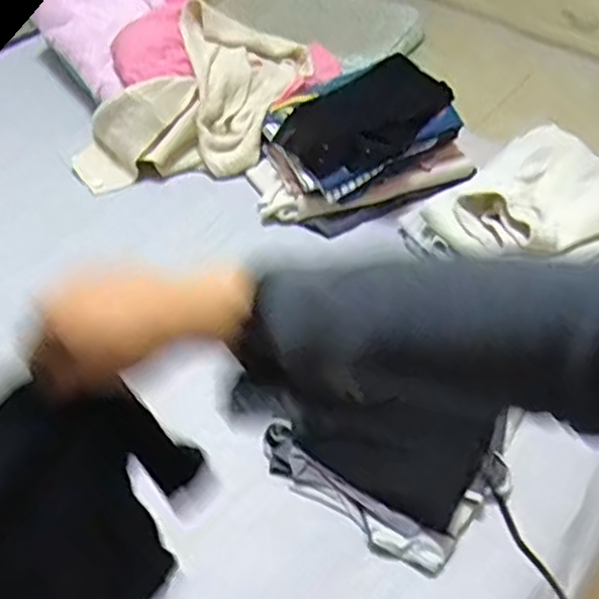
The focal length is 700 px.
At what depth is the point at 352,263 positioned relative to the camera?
125.7 cm

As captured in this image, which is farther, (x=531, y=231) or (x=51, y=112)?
(x=51, y=112)

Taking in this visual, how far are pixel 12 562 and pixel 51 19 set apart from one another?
1.246 meters

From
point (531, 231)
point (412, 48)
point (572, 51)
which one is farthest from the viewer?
point (412, 48)

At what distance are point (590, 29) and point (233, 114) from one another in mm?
1469

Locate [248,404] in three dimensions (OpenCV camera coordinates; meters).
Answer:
(-0.027, 0.056, 0.378)

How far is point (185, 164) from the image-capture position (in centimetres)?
132.7

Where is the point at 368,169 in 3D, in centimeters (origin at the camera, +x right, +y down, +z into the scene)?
(12.0, -22.7, 122.6)

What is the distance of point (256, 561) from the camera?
82.3 centimetres

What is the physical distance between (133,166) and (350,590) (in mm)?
855

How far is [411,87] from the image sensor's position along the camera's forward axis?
1245 millimetres

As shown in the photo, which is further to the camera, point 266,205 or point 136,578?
point 266,205

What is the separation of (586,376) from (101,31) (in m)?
1.403

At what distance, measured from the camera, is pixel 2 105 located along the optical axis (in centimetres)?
148.7

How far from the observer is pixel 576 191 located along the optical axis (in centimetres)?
121.6

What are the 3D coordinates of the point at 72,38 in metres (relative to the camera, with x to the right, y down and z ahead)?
(-0.468, -0.537, 1.455)

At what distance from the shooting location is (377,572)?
0.861m

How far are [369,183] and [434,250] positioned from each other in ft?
0.571

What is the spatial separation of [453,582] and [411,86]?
2.682 feet

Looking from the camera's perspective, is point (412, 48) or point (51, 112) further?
point (412, 48)

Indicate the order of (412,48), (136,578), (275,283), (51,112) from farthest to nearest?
(412,48), (51,112), (136,578), (275,283)

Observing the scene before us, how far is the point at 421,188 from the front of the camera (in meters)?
1.294

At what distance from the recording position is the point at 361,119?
1219mm
